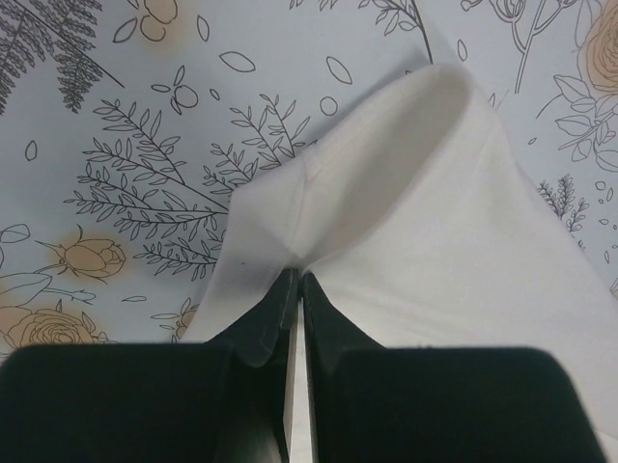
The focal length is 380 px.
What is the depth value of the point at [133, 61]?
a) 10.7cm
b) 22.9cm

a

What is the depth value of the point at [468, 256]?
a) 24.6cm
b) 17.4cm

b

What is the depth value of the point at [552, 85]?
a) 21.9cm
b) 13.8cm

b

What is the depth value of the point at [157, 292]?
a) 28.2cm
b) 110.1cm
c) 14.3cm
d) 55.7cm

c

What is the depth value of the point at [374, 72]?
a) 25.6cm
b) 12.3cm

b

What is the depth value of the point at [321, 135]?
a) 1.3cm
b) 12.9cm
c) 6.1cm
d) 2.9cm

b

